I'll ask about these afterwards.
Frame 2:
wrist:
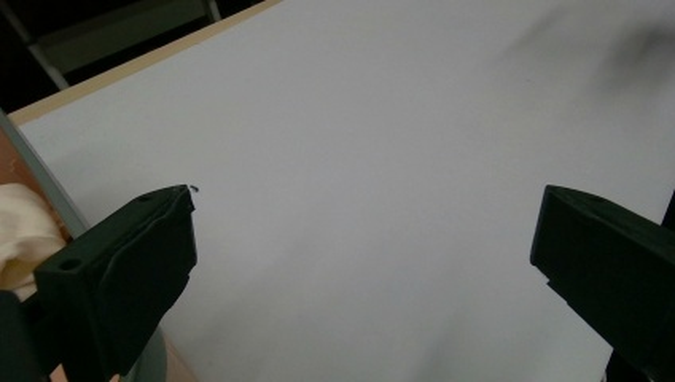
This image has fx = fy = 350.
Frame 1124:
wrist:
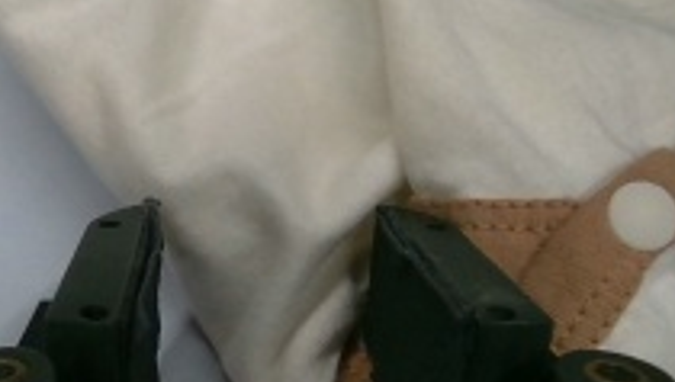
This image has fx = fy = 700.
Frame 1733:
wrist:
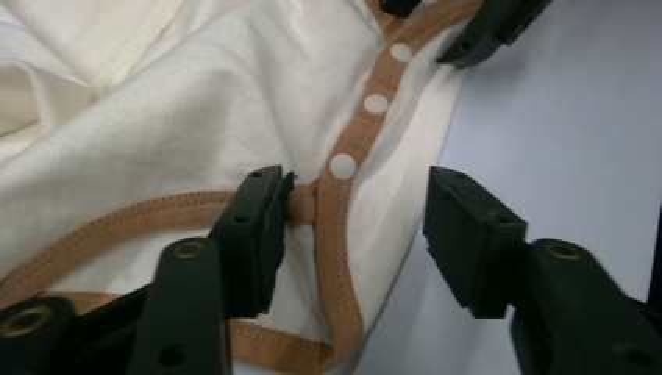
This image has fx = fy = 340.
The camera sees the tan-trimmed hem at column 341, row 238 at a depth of 0.098 m.
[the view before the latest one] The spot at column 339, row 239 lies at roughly 0.098 m from the camera.
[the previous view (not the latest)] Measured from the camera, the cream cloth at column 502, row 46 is 0.116 m away.
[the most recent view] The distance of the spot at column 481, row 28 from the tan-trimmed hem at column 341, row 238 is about 0.094 m.
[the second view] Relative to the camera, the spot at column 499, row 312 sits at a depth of 0.074 m.
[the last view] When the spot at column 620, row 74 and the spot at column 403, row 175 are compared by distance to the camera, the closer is the spot at column 403, row 175.
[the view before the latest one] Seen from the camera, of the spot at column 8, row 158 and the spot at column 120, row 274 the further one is the spot at column 8, row 158.
